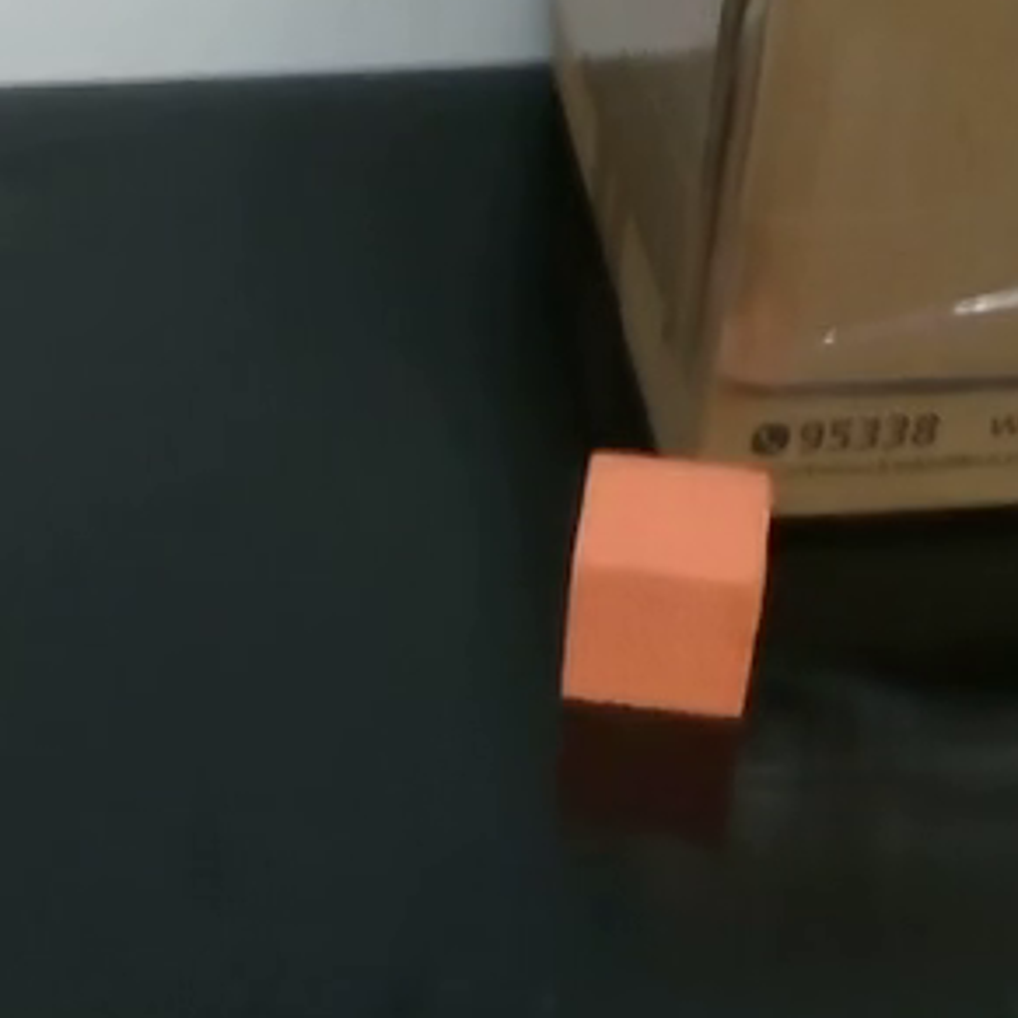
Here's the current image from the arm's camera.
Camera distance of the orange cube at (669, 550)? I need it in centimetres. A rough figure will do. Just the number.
41
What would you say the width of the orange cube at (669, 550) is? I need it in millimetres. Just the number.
36
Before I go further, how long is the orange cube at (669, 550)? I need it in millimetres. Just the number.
76
